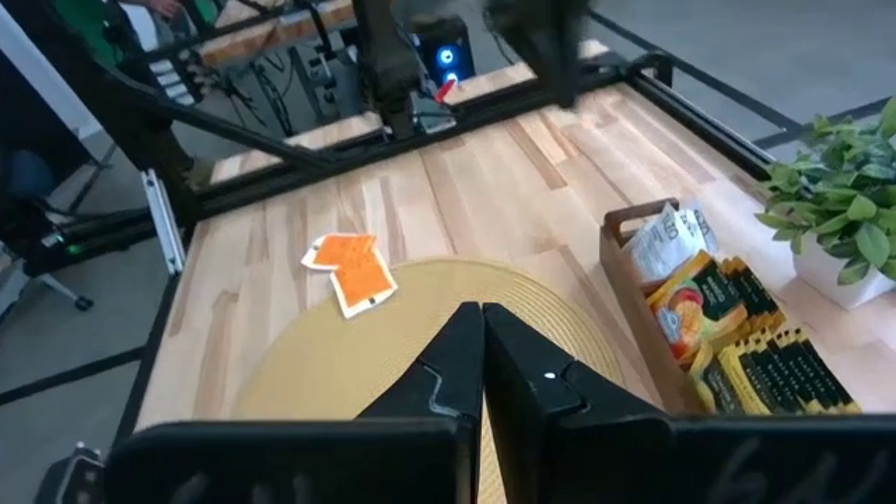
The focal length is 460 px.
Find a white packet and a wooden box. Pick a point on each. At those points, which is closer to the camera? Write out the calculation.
White packet: pixel (664, 244), depth ~ 40.1 cm
Wooden box: pixel (669, 378), depth ~ 34.8 cm
Compare the depths: 34.8 < 40.1
Closer to the camera: wooden box
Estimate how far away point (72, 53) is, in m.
0.539
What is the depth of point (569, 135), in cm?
66.4
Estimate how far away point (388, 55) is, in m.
0.617
